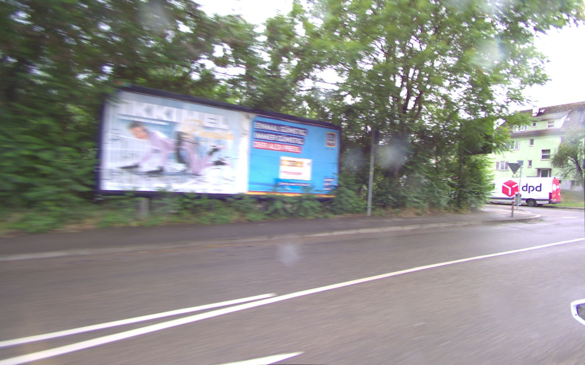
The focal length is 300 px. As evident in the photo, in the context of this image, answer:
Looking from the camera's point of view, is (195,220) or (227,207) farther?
(227,207)

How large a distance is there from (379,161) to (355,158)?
2691 millimetres

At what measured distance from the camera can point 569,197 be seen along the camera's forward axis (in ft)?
106

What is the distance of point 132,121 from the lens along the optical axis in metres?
7.94

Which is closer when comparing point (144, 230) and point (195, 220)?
point (144, 230)

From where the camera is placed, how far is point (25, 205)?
6978mm

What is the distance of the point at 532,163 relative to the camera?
137 ft

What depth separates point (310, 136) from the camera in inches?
423

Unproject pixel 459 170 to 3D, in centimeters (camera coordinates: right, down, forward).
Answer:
(889, -76, 1619)

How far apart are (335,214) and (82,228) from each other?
302 inches

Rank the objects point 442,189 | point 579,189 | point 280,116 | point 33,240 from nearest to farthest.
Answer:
point 33,240 → point 280,116 → point 442,189 → point 579,189

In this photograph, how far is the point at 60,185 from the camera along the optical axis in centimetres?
699

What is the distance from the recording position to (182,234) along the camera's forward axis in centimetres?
728

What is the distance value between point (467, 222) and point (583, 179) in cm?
2906

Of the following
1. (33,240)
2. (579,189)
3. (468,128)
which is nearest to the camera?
(33,240)

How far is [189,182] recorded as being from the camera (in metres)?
8.76

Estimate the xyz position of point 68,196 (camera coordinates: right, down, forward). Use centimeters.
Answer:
(-518, 27, 687)

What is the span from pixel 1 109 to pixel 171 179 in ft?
12.8

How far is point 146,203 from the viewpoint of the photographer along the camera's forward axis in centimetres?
893

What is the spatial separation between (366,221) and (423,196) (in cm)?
442

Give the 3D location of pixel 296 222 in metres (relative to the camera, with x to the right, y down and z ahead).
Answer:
(0.06, 1.19, 9.79)

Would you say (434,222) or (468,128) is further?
(468,128)

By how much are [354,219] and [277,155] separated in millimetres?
3482
